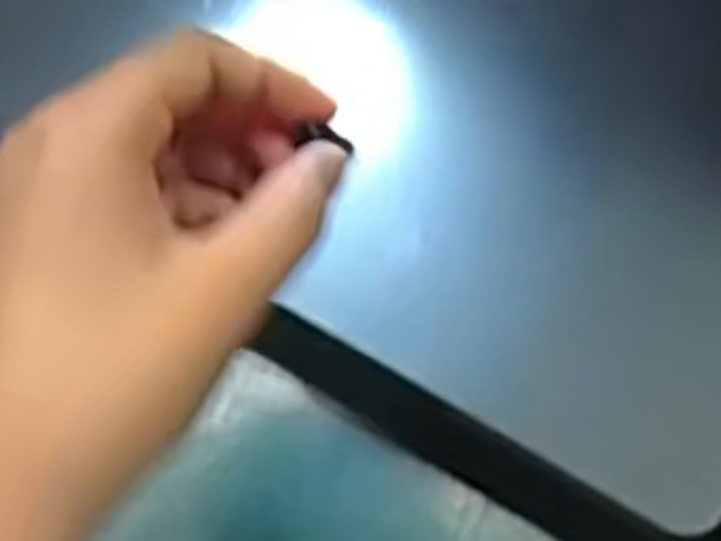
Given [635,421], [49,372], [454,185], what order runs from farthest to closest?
[454,185] > [635,421] > [49,372]

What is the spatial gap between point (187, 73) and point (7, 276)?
0.060m

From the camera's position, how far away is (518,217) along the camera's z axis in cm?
40.5

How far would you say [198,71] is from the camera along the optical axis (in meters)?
0.302

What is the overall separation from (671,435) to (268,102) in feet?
0.460

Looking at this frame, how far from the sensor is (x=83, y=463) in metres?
0.279

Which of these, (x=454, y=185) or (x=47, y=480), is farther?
(x=454, y=185)

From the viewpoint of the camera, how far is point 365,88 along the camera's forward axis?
423 millimetres

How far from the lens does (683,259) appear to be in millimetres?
393

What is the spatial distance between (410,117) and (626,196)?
0.069m

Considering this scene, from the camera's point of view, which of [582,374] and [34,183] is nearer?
[34,183]

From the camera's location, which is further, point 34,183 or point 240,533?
point 240,533

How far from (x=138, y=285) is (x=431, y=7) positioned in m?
0.196

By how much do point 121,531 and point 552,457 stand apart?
11.7 cm

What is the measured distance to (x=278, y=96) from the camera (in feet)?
1.043

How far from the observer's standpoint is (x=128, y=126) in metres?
0.284

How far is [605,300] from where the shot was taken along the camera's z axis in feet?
1.280

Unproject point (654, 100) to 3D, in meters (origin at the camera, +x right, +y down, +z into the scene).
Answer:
(0.091, -0.053, 0.424)

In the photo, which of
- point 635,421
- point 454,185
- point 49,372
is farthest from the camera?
point 454,185

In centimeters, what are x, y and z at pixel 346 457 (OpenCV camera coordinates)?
(-0.4, 5.2, 39.2)

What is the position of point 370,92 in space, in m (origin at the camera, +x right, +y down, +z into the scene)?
(0.003, -0.055, 0.422)

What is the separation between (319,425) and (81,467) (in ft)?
0.418

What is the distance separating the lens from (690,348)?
37.8 cm
